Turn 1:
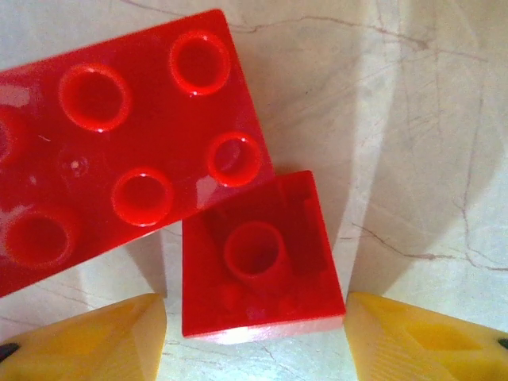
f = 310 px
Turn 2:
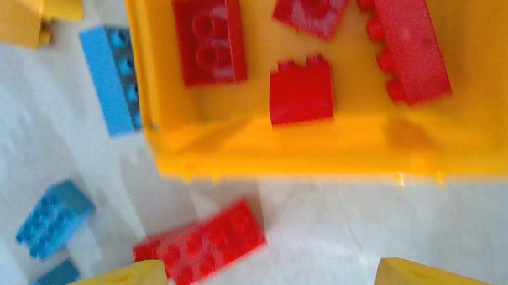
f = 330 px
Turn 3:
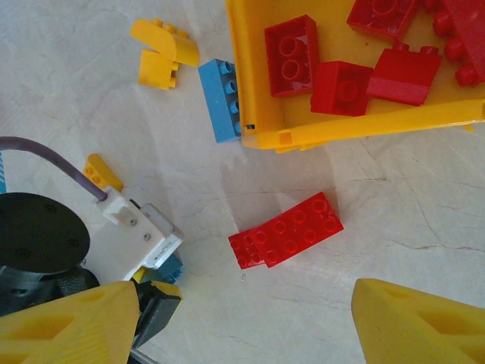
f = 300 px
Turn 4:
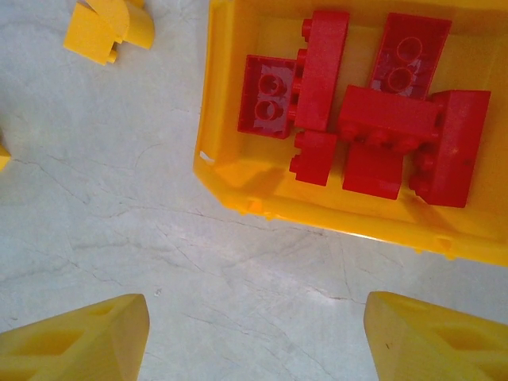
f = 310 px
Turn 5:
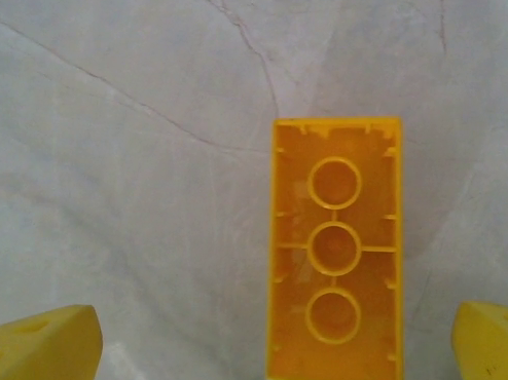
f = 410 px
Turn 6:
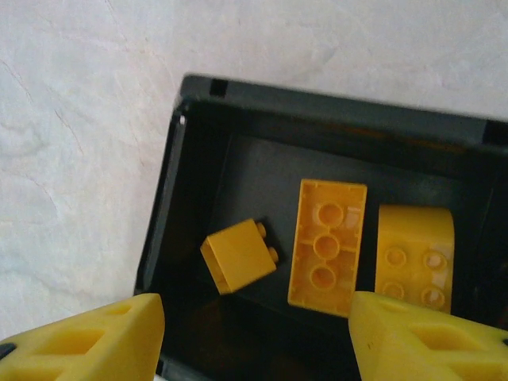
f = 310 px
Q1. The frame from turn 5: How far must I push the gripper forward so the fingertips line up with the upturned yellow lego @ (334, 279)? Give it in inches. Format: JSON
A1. {"result_in": 0.4}

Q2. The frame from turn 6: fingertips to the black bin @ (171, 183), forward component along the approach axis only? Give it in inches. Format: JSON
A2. {"result_in": 3.3}

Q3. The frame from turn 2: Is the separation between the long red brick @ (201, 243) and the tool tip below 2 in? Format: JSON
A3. {"result": false}

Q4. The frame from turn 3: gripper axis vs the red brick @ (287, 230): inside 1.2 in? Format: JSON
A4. {"result": false}

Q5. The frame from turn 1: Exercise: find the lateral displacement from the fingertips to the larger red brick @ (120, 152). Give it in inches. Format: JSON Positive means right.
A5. {"right_in": -0.9}

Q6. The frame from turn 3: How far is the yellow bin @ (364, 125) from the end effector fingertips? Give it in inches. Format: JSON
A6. {"result_in": 3.8}

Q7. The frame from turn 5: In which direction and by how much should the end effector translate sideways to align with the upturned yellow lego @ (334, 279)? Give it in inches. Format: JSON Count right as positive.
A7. {"right_in": 0.6}

